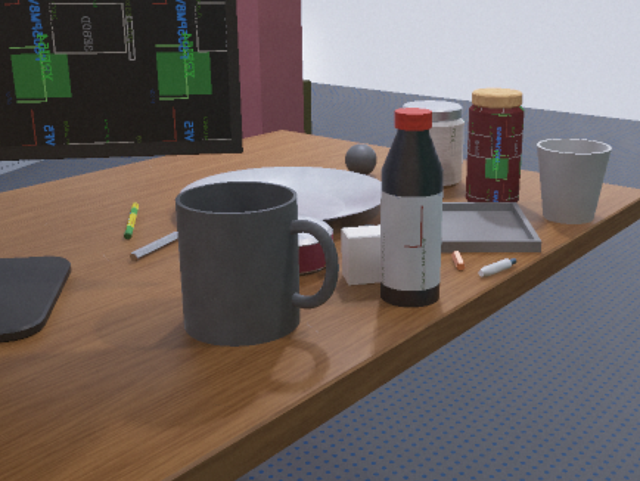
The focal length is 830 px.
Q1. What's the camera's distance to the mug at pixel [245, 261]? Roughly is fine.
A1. 0.61 meters

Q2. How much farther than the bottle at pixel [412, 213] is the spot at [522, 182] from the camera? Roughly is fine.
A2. 0.41 meters

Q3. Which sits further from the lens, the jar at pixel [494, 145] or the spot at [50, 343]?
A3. The jar at pixel [494, 145]

